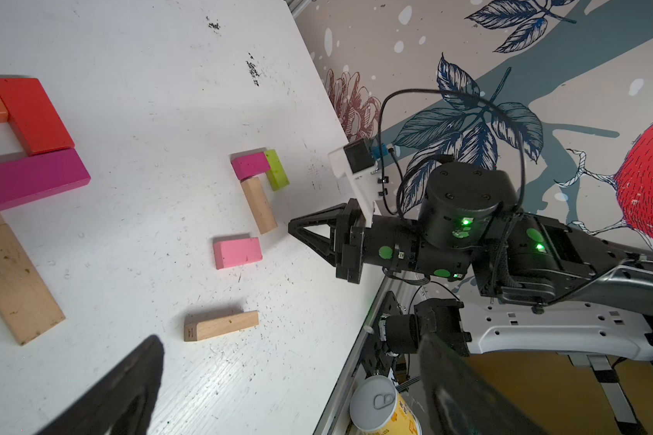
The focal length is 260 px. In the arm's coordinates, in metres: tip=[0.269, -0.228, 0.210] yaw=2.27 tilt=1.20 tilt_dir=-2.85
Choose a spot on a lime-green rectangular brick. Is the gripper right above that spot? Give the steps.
Lime-green rectangular brick: at (277, 175)
Spot straight below the gripper: (114, 360)
Offset right in the picture: about 0.151 m
Offset up in the picture: about 0.242 m
Picture right, in the arm's axes = (cos(yaw), sin(yaw)) = (cos(2.27), sin(2.27)) = (-0.644, 0.765)
Picture up, in the arm's axes = (-sin(yaw), cos(yaw)) = (-0.765, -0.644)
Move = offset right * picture right + offset up * picture up = 0.151 * (-0.644, 0.765) + 0.242 * (-0.765, -0.644) = (-0.282, -0.040) m
Goal = tip + move = (0.269, -0.228) + (-0.282, -0.040) = (-0.013, -0.268) m
Distance to move = sqrt((-0.282)^2 + (-0.040)^2) = 0.285 m
Lined up (within 0.02 m)? 0.285 >= 0.02, so no
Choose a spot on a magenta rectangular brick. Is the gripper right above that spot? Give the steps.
Magenta rectangular brick: at (18, 182)
Spot straight below the gripper: (114, 360)
Offset right in the picture: about -0.104 m
Offset up in the picture: about 0.105 m
Picture right, in the arm's axes = (cos(yaw), sin(yaw)) = (cos(2.27), sin(2.27)) = (-0.644, 0.765)
Picture up, in the arm's axes = (-sin(yaw), cos(yaw)) = (-0.765, -0.644)
Move = offset right * picture right + offset up * picture up = -0.104 * (-0.644, 0.765) + 0.105 * (-0.765, -0.644) = (-0.013, -0.147) m
Goal = tip + move = (0.269, -0.228) + (-0.013, -0.147) = (0.256, -0.375) m
Distance to move = sqrt((-0.013)^2 + (-0.147)^2) = 0.148 m
Lined up (within 0.02 m)? 0.148 >= 0.02, so no
